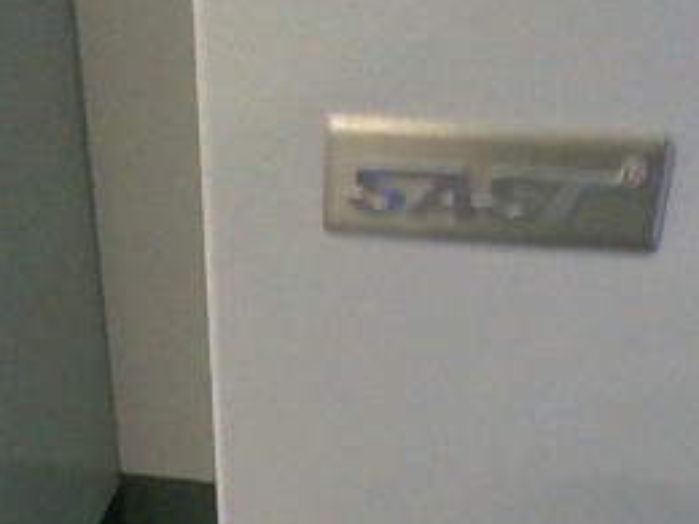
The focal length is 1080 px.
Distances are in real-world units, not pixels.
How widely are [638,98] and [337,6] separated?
0.06 m

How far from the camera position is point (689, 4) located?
0.21 metres

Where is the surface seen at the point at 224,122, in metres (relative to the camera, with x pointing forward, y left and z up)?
(0.231, 0.026, 0.029)

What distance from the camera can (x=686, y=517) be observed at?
0.844ft

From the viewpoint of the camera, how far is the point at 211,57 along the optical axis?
22.6 cm

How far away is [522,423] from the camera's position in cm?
25.3

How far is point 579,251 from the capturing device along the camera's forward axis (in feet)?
0.76

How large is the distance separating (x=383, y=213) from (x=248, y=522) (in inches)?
3.73

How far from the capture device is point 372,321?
0.809ft

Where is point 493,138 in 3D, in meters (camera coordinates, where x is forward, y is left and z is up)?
(0.226, -0.029, 0.025)

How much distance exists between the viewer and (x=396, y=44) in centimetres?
22.1

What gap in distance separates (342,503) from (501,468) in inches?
1.65

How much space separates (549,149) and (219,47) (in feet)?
0.23

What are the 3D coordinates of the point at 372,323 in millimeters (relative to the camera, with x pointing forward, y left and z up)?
(247, -5, -15)

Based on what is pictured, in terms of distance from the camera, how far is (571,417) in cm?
25.0

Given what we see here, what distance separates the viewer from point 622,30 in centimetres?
21.5

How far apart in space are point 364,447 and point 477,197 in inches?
2.76
